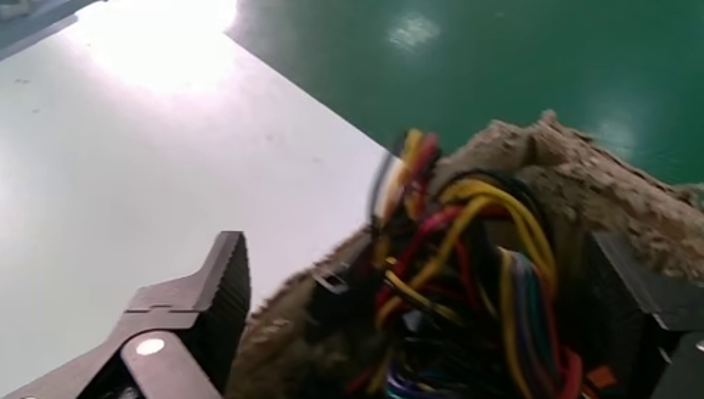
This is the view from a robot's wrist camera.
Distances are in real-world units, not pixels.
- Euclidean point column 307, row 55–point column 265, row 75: 1211 millimetres.
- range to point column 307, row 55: 1887 millimetres.
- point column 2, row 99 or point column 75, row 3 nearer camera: Point column 2, row 99.
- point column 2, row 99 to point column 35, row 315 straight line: 319 millimetres.
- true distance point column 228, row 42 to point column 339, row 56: 1127 millimetres.
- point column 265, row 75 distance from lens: 711 millimetres.
